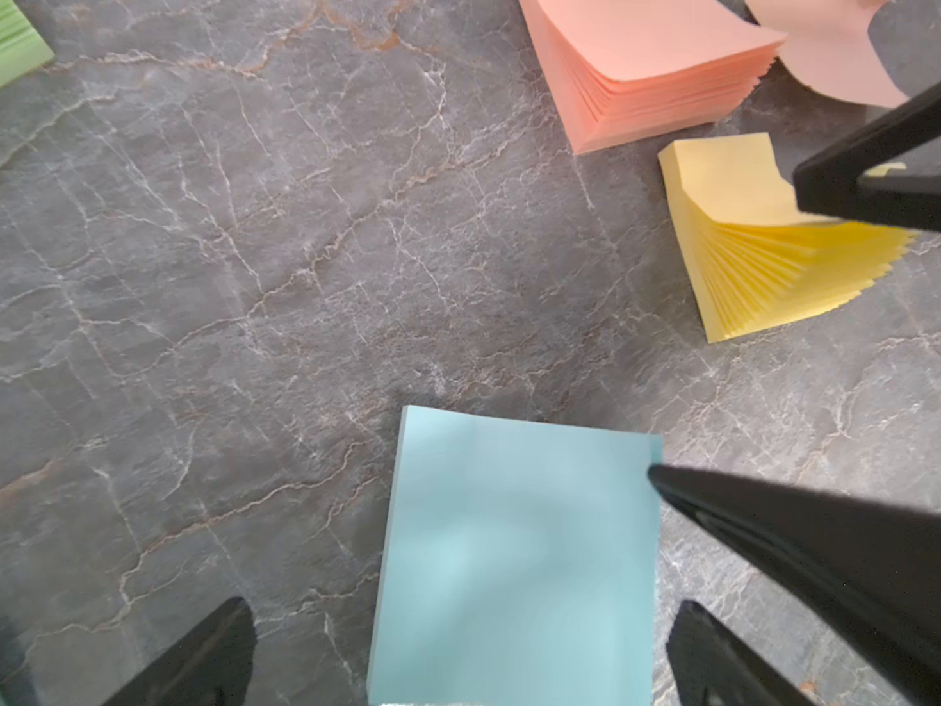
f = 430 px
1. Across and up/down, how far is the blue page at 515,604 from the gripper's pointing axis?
Right 18 mm, down 22 mm.
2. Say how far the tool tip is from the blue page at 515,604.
About 36 mm.
